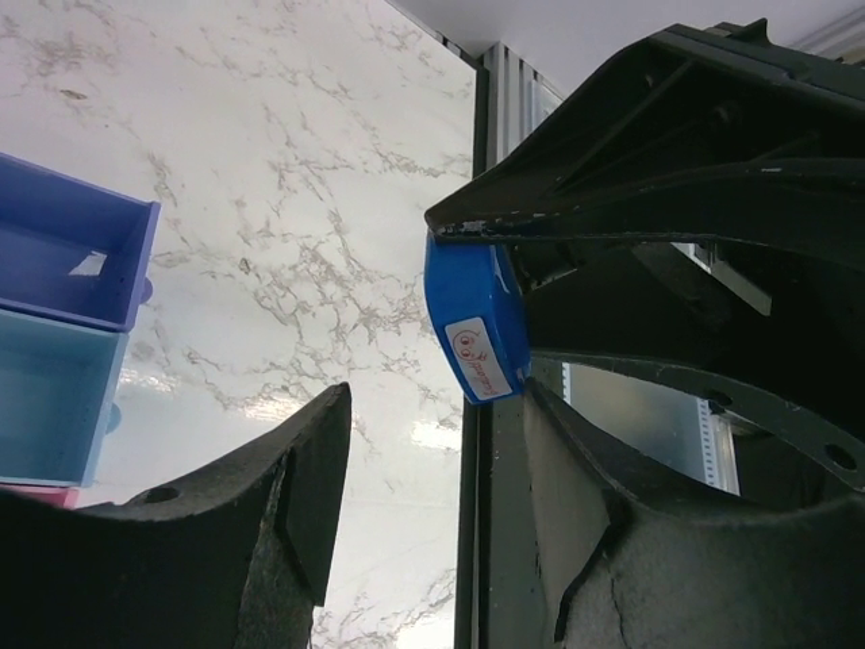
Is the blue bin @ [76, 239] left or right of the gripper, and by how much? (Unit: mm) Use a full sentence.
Measured sideways from the fingers, the position of the blue bin @ [76, 239] is 219 mm to the left.
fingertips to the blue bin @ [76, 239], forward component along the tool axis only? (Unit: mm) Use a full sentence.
In the pointing direction, the distance still to close between the jaws and the blue bin @ [76, 239] is 163 mm.
